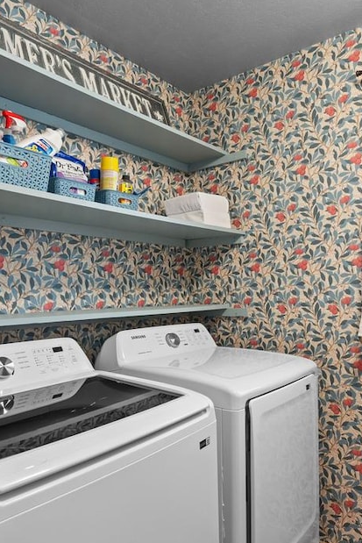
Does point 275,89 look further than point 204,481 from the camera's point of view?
Yes

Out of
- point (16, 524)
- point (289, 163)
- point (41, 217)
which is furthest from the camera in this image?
point (289, 163)

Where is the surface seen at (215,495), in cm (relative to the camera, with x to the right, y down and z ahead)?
(11, 69, 135)

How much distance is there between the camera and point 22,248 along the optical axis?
1910 millimetres

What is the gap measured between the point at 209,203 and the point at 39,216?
0.88 m

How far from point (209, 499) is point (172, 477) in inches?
8.3

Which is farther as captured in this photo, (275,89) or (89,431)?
(275,89)

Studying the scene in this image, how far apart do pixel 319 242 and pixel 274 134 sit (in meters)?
0.64

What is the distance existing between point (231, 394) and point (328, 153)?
133cm

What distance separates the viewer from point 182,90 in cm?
273

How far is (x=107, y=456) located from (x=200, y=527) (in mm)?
443

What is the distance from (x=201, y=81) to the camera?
261cm

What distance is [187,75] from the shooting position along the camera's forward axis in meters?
2.54

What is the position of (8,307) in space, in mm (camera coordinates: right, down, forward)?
(-703, 147, 1848)

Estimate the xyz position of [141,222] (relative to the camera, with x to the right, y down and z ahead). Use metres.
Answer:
(-0.18, -0.23, 2.09)

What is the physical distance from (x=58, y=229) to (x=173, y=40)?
3.58 feet

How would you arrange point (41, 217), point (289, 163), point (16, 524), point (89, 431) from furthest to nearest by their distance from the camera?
point (289, 163), point (41, 217), point (89, 431), point (16, 524)

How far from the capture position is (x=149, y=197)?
2514mm

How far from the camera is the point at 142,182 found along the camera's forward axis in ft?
8.10

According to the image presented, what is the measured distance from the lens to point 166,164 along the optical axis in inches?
103

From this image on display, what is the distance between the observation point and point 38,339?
74.2 inches

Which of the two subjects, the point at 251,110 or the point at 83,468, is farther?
the point at 251,110

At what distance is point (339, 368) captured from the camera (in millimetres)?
2104
